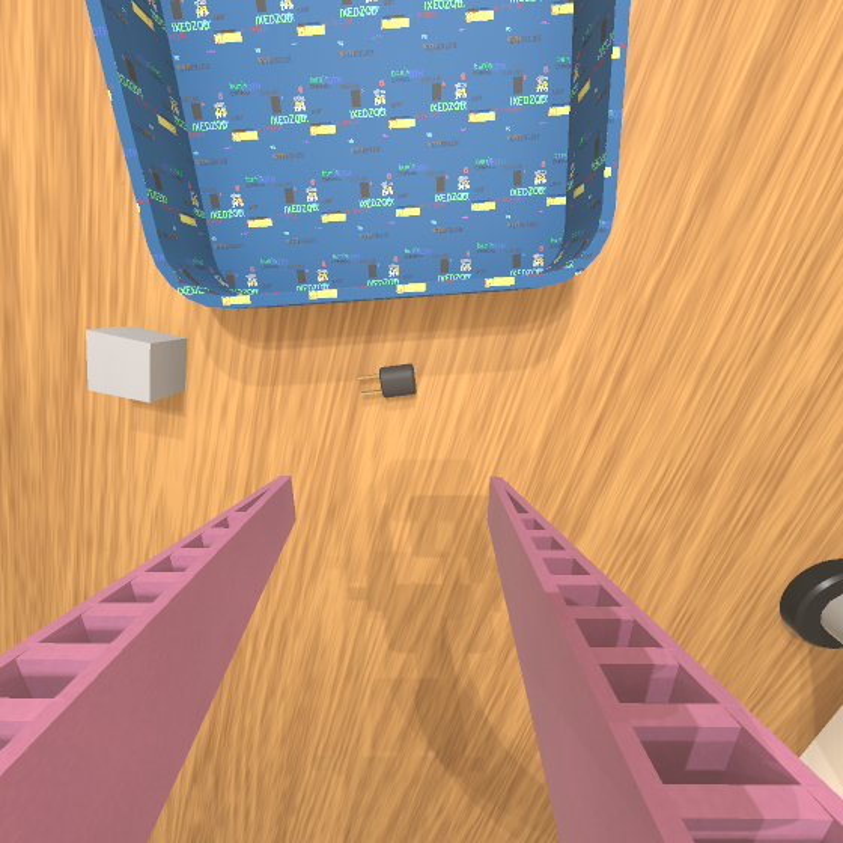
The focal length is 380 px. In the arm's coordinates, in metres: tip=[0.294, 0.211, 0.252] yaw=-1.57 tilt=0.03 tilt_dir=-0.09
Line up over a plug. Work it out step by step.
Plug: pixel (395, 381)
Spot straight below the gripper: (410, 382)
Error right in the image ≈ -0.011 m
Error up in the image ≈ 0.001 m
Image right, in the arm's axes = (cos(yaw), sin(yaw)) = (cos(-1.57), sin(-1.57)) = (0.001, -1.000)
Image up, in the arm's axes = (-sin(yaw), cos(yaw)) = (1.000, 0.001)
Move = error right × image right + error up × image up = -0.011 × (0.001, -1.000) + 0.001 × (1.000, 0.001) = (0.001, 0.011) m
Goal = tip + move = (0.294, 0.211) + (0.001, 0.011) = (0.295, 0.222) m
Distance to move = √(0.001² + 0.011²) = 0.011 m
Lined up already (within 0.02 m)? 0.011 < 0.02, so yes
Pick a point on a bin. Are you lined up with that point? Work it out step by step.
Bin: pixel (366, 142)
Spot straight below the gripper: (410, 382)
Error right in the image ≈ -0.029 m
Error up in the image ≈ 0.164 m
Image right, in the arm's axes = (cos(yaw), sin(yaw)) = (cos(-1.57), sin(-1.57)) = (0.001, -1.000)
Image up, in the arm's axes = (-sin(yaw), cos(yaw)) = (1.000, 0.001)
Move = error right × image right + error up × image up = -0.029 × (0.001, -1.000) + 0.164 × (1.000, 0.001) = (0.164, 0.029) m
Goal = tip + move = (0.294, 0.211) + (0.164, 0.029) = (0.458, 0.240) m
Distance to move = √(0.164² + 0.029²) = 0.167 m
Lined up (within 0.02 m)? 0.167 ≥ 0.02, so no
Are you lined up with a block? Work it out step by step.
Block: pixel (136, 363)
Spot straight below the gripper: (410, 382)
Error right in the image ≈ -0.190 m
Error up in the image ≈ 0.018 m
Image right, in the arm's axes = (cos(yaw), sin(yaw)) = (cos(-1.57), sin(-1.57)) = (0.001, -1.000)
Image up, in the arm's axes = (-sin(yaw), cos(yaw)) = (1.000, 0.001)
Move = error right × image right + error up × image up = -0.190 × (0.001, -1.000) + 0.018 × (1.000, 0.001) = (0.018, 0.190) m
Goal = tip + move = (0.294, 0.211) + (0.018, 0.190) = (0.312, 0.401) m
Distance to move = √(0.018² + 0.190²) = 0.191 m
Lined up (within 0.02 m)? 0.191 ≥ 0.02, so no
